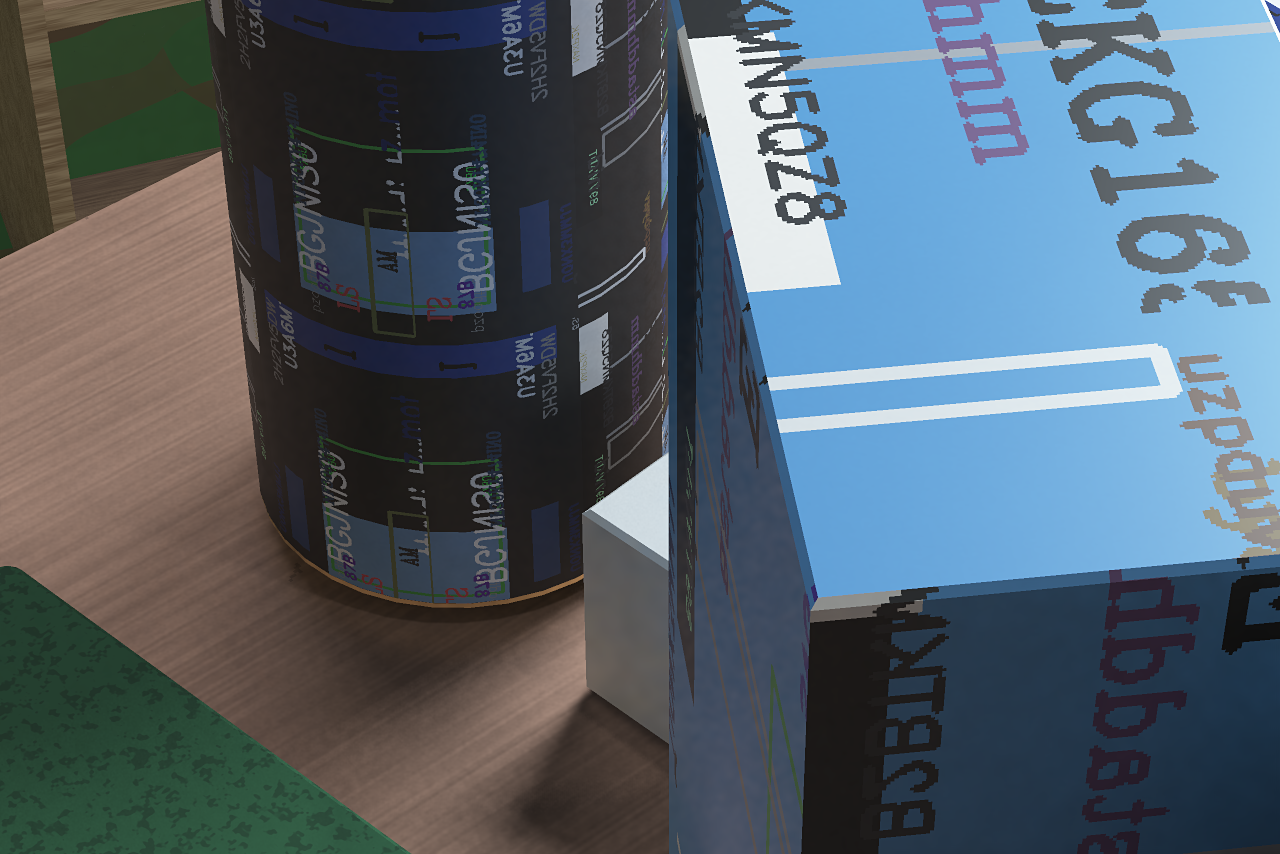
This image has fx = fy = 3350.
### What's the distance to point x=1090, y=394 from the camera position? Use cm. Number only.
31.7

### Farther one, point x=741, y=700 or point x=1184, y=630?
point x=741, y=700

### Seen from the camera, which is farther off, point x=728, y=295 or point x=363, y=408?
point x=363, y=408

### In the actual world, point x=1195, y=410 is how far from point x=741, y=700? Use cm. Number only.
6.7

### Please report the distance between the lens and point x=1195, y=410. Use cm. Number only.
31.6

